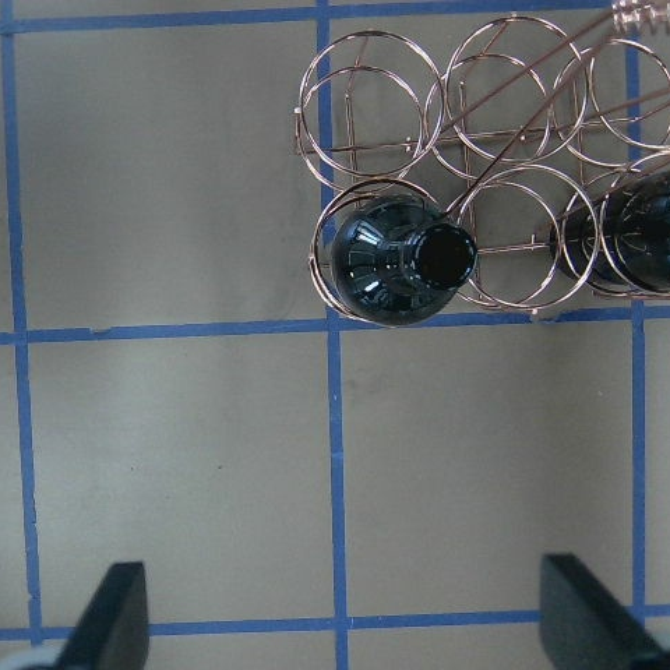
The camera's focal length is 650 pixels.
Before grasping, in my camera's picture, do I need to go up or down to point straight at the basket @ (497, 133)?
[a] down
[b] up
[b] up
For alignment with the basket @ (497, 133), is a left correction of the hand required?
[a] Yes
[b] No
[b] No
